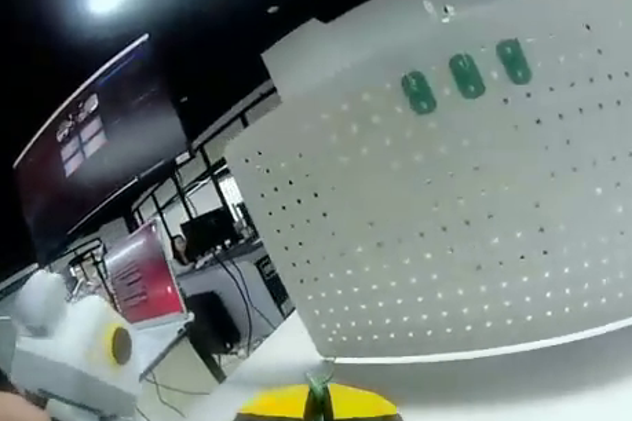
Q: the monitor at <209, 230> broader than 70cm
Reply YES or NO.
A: NO
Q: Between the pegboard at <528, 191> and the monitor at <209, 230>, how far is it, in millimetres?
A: approximately 3028mm
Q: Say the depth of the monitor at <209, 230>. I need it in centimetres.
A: approximately 294.5cm
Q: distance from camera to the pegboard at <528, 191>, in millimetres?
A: approximately 220mm
